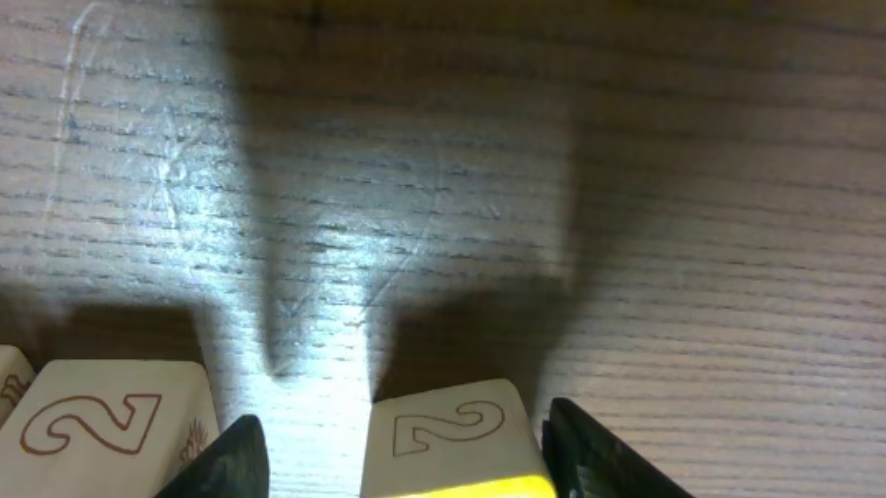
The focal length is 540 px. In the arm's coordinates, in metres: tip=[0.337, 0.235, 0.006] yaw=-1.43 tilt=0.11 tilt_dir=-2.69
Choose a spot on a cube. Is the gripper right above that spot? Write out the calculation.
Cube: pixel (457, 490)
Where the gripper would land: (391, 454)
Error right in the picture ≈ 0.011 m
Error up in the picture ≈ 0.000 m
Picture right, in the arm's axes = (cos(yaw), sin(yaw)) = (cos(-1.43), sin(-1.43)) = (0.140, -0.990)
Picture up, in the arm's axes = (-sin(yaw), cos(yaw)) = (0.990, 0.140)
Move = error right · picture right + error up · picture up = 0.011 · (0.140, -0.990) + 0.000 · (0.990, 0.140) = (0.002, -0.011) m
Goal = tip + move = (0.337, 0.235) + (0.002, -0.011) = (0.339, 0.224) m
Distance to move = √(0.002² + (-0.011)²) = 0.011 m
Lined up (within 0.02 m)? 0.011 < 0.02, so yes
